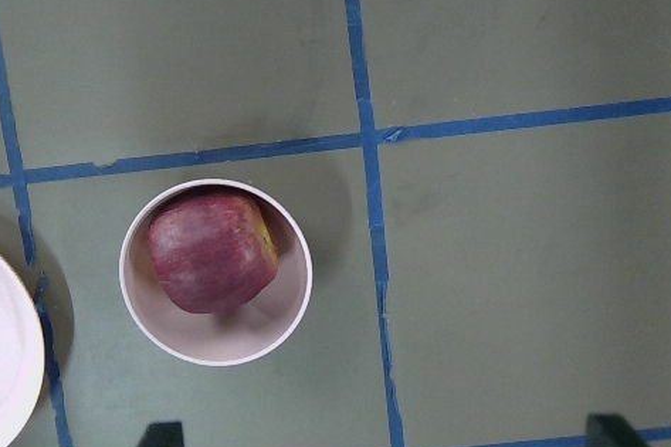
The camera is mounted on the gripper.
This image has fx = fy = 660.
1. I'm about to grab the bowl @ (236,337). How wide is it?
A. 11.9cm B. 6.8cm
A
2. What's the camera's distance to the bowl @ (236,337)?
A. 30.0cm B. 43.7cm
B
